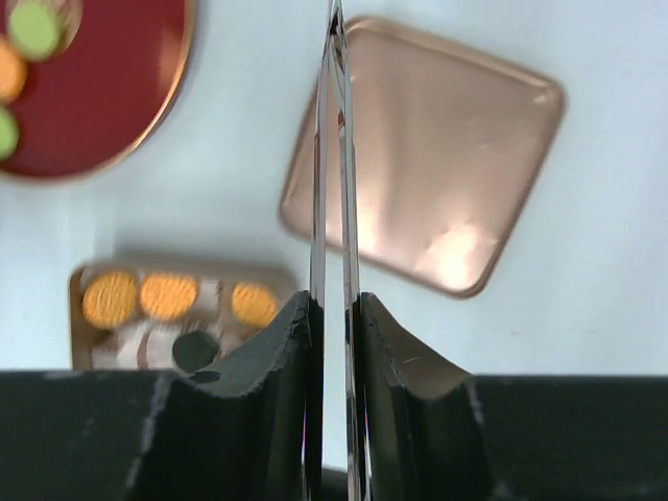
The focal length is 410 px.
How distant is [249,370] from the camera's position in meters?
0.080

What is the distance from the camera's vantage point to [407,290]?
352 mm

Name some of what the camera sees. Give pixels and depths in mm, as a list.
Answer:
- thin shiny sheet [341,125]: 336 mm
- copper lid [428,157]: 331 mm

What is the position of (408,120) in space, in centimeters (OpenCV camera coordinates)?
(5.7, -10.7, 32.9)

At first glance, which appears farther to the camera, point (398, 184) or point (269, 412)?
point (398, 184)

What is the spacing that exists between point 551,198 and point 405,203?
115 mm

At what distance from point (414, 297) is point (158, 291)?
0.731 ft

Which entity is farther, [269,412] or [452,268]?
[452,268]

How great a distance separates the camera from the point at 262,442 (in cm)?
6.3

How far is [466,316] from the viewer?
1.144ft

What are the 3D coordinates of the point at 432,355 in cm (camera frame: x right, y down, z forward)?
(2.1, 2.2, 8.9)

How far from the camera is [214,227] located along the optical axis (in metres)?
0.367

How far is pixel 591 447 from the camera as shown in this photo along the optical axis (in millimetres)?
31

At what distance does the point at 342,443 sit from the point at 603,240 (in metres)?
0.289

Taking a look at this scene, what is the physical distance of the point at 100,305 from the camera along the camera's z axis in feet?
1.157

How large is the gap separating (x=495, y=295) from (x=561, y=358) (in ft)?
0.256

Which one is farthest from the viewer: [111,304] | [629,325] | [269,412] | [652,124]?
[111,304]

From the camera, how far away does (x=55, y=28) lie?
347mm
